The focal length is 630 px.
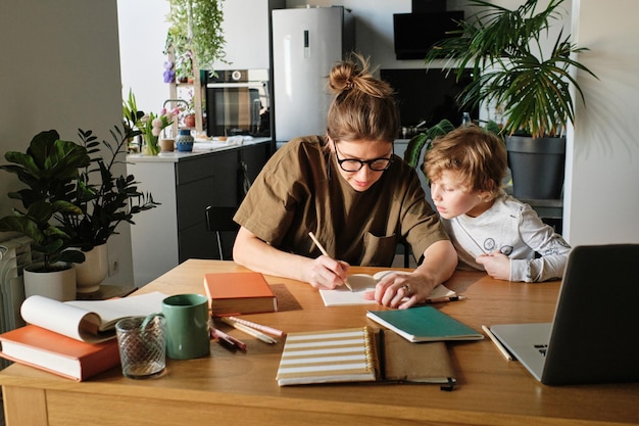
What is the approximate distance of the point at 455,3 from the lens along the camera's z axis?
5609 millimetres

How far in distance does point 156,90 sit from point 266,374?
530 centimetres

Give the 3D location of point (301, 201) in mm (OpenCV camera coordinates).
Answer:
(-52, -33, 1839)

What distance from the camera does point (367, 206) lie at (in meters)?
1.87

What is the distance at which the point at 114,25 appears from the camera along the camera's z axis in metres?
2.79

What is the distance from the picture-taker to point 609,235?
292 cm

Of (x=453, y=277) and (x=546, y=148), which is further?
(x=546, y=148)

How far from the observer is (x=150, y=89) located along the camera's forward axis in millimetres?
5953

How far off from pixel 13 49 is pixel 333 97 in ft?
3.84

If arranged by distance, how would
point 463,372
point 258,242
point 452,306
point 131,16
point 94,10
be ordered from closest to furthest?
point 463,372 → point 452,306 → point 258,242 → point 94,10 → point 131,16

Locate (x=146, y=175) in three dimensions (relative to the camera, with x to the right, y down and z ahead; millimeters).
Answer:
(-1063, -232, 3857)

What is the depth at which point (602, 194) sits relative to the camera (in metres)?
2.91

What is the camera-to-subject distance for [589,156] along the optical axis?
2.91 metres

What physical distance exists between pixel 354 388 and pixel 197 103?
5.11 m

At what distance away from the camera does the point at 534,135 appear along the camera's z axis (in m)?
3.03

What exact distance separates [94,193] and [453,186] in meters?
1.23

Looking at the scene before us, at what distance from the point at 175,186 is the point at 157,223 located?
25cm

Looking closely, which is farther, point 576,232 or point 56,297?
point 576,232

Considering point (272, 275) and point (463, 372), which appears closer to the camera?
point (463, 372)

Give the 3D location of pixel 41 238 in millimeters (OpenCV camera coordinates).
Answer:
(-880, 81, 1986)

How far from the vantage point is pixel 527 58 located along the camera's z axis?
3088 mm

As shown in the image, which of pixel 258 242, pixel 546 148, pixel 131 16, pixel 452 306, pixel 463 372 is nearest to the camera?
pixel 463 372

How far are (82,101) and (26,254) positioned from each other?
74 centimetres
